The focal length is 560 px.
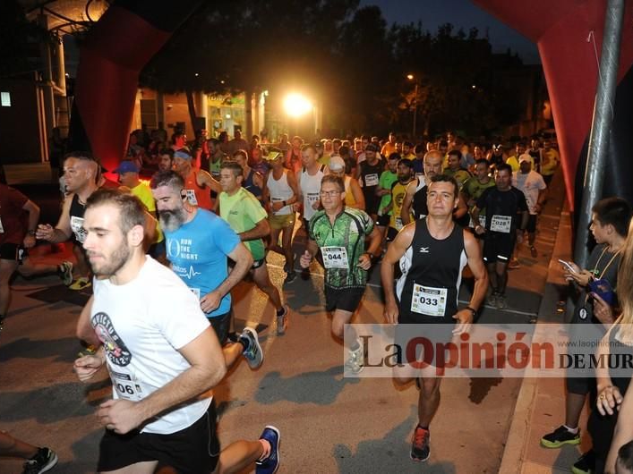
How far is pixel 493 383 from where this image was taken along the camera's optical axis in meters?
5.48

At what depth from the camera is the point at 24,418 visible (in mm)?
4671

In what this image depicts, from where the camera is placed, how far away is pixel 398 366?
4.47m

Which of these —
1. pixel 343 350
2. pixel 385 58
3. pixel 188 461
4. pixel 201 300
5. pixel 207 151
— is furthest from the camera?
pixel 385 58

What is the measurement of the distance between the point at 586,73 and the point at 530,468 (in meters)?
3.74

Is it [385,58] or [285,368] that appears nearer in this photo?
[285,368]

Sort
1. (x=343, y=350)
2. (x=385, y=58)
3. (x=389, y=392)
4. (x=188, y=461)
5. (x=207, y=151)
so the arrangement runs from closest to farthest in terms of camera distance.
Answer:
(x=188, y=461), (x=389, y=392), (x=343, y=350), (x=207, y=151), (x=385, y=58)

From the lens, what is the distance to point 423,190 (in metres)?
7.69

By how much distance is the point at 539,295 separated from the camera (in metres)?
8.45

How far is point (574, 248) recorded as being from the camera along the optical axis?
4994 mm

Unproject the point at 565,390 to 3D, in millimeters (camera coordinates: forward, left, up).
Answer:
(5034, -2264, -1397)

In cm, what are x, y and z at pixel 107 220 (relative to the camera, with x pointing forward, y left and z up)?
(244, 90, 7)

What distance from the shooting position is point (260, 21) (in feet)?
99.8

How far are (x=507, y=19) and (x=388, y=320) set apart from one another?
13.0ft

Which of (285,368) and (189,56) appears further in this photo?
(189,56)

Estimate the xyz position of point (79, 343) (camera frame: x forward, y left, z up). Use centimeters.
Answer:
(614, 258, -117)

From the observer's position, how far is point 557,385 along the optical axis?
16.9ft

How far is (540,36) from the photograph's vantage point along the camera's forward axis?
19.4 ft

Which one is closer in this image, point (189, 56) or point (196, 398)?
point (196, 398)

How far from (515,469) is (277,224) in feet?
18.8

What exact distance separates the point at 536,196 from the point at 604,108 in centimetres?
621

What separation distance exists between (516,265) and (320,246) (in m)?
6.07

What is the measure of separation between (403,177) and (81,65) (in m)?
6.10
